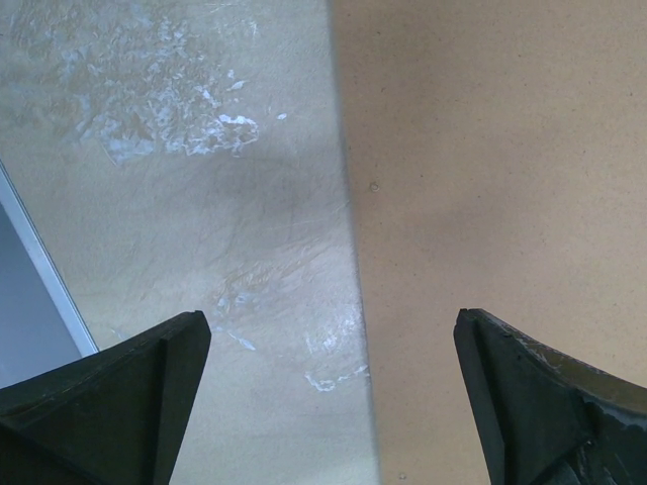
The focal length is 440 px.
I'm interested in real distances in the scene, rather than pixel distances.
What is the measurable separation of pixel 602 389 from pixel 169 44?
21.2 cm

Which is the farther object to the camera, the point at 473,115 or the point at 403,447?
the point at 403,447

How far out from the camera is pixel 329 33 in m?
0.20

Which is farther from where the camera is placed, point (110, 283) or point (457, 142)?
point (110, 283)

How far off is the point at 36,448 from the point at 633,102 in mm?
259

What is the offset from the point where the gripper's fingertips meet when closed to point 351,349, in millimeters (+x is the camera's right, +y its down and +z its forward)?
(12, 33, 92)

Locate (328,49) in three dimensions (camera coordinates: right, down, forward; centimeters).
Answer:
(0.3, -9.0, 20.2)

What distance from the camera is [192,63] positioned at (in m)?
0.21

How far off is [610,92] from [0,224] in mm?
309

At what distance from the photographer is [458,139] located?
8.25 inches

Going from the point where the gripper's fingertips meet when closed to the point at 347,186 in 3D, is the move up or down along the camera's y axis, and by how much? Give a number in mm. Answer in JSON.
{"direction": "up", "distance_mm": 54}

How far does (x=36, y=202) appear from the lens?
0.734 feet

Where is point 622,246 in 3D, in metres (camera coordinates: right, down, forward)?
(0.160, 0.002, 0.220)

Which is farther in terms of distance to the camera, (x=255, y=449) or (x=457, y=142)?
(x=255, y=449)

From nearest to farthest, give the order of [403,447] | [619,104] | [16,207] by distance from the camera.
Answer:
[619,104] < [16,207] < [403,447]

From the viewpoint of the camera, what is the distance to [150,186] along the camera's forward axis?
220mm

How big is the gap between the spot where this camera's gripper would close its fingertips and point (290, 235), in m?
0.09

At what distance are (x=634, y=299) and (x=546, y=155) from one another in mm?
99

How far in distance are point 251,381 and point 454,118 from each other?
0.18m

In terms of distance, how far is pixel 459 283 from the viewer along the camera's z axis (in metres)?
0.23

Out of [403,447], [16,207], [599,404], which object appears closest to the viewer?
[599,404]

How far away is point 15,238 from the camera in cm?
22.9

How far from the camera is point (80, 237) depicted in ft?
0.75

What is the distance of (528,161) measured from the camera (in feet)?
0.69

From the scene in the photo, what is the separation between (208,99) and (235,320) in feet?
0.37

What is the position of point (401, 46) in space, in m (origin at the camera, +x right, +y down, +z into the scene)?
(0.037, -0.091, 0.201)

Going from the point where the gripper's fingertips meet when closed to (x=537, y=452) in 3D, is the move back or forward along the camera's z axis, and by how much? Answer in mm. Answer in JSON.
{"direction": "back", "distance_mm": 59}
